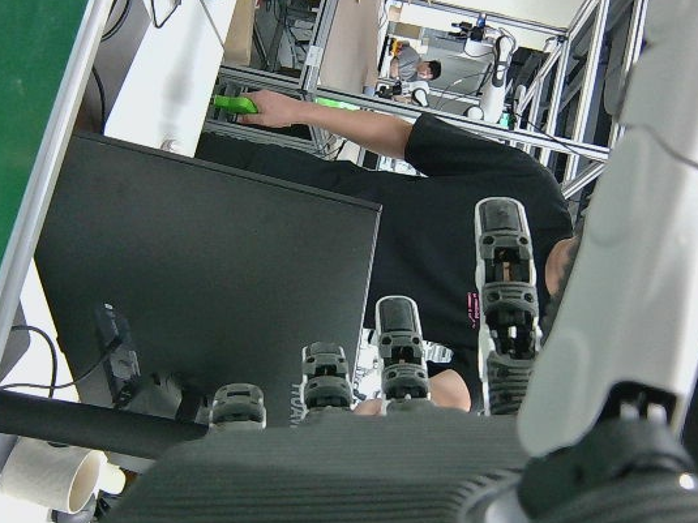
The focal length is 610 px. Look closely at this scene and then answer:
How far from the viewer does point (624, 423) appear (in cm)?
6.7

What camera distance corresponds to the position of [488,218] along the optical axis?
208 millimetres

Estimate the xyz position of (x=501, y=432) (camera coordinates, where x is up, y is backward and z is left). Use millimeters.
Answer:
(-26, -91, -23)

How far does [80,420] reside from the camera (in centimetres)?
52.4

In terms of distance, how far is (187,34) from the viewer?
1034 millimetres

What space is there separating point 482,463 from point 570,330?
2.3cm

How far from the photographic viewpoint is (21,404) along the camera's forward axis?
1.719ft

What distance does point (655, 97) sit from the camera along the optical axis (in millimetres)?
70

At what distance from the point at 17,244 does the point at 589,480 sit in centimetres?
23.3

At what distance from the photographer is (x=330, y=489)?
0.077 m

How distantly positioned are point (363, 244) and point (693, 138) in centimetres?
51.2

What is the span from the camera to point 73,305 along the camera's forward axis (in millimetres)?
614

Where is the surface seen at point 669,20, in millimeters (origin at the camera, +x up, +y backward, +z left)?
(29, -71, -38)

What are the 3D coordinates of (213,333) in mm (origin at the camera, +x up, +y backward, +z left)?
(-71, -600, 134)

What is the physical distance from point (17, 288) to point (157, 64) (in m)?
0.786

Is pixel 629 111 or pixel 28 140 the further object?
pixel 28 140

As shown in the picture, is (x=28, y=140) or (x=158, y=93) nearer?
(x=28, y=140)

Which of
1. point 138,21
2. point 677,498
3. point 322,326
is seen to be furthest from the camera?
point 138,21

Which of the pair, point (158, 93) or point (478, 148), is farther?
point (478, 148)

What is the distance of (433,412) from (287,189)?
1.614ft

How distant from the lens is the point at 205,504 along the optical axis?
0.253 ft

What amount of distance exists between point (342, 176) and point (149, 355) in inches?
31.15

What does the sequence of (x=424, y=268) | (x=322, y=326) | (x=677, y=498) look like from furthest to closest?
(x=424, y=268)
(x=322, y=326)
(x=677, y=498)
